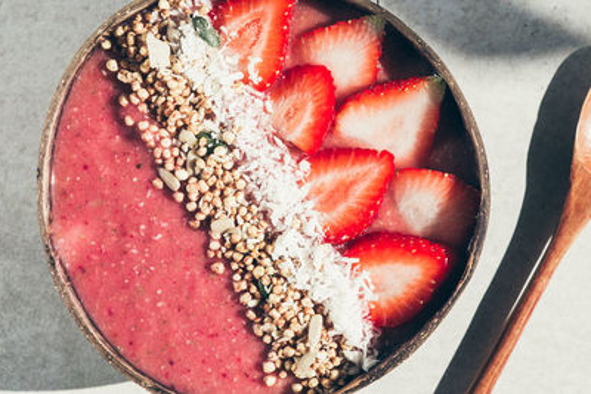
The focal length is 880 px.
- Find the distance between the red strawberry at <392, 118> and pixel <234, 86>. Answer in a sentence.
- The red strawberry at <392, 118> and pixel <234, 86> sit about 4.6 cm from each other.
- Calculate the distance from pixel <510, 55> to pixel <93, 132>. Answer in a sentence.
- Taking depth into account, pixel <510, 55> and pixel <93, 132> are 13.6 cm apart.
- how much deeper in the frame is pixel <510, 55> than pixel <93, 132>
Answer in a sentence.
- Pixel <510, 55> is more remote from the camera than pixel <93, 132> by 4.3 cm.
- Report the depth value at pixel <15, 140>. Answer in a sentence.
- The z-distance from the camera to pixel <15, 140> is 28.9 cm.
